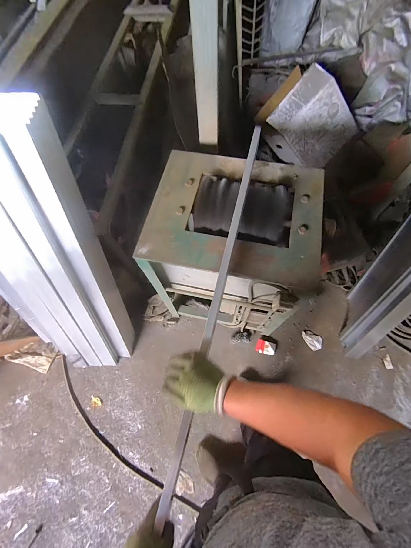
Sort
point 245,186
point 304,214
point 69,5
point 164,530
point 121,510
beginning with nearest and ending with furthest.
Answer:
point 164,530 → point 245,186 → point 304,214 → point 121,510 → point 69,5

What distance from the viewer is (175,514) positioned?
3.476 ft

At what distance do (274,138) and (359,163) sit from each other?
19.87 inches

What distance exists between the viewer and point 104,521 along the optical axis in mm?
1078

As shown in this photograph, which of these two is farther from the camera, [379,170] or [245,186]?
[379,170]

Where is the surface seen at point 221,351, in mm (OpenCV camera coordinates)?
(92, 449, 1407)

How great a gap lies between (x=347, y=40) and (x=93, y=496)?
2885 mm

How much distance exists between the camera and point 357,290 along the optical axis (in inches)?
53.13

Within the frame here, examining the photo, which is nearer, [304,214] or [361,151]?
[304,214]

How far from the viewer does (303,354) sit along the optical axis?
1335 mm

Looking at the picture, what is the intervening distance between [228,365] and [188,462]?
0.476 metres

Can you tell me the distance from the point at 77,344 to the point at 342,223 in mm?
1473

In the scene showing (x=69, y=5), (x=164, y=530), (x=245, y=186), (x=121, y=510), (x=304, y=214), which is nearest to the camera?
(x=164, y=530)

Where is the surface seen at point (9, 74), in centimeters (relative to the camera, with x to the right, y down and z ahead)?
(-99.1, -100.8, 122.7)

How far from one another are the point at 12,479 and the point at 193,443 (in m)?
0.855

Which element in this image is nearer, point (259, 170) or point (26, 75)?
point (259, 170)

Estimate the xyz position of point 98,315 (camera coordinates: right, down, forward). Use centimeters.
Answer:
(-47.9, 18.5, 109.2)

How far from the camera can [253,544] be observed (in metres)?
0.299

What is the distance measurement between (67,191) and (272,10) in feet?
6.247

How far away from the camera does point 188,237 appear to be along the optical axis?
2.605ft

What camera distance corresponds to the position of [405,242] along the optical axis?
3.388 feet

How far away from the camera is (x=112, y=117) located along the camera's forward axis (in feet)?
4.395

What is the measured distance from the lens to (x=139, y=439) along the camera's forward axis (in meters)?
1.194
